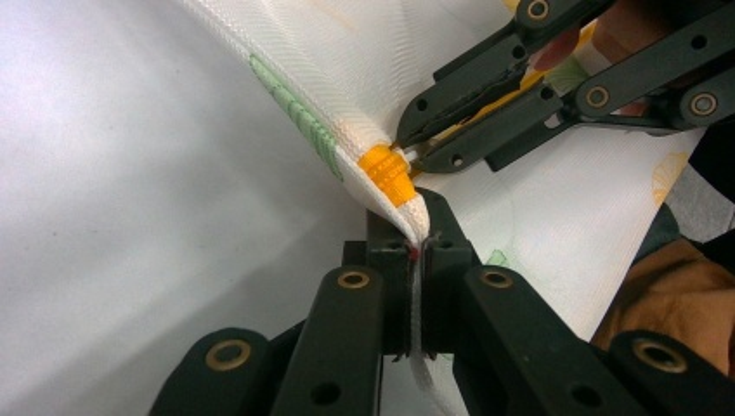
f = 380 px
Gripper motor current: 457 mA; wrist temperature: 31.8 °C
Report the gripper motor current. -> 457 mA
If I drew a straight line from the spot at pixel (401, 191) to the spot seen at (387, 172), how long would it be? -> Roughly 0.5 cm.
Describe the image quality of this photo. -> Somewhat grainy and slightly soft
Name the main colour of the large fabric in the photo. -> White
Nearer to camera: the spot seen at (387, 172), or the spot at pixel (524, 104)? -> The spot seen at (387, 172) is closer.
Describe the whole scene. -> Two dark, jointed grippers with brass-coloured pivots are working on a piece of white fabric with orange and green markings. The gripper at the bottom pinches the fabric's edge, while the other comes in from the upper right near an orange patch. A hand is partly visible behind the upper gripper, and there is brown material at the right edge.
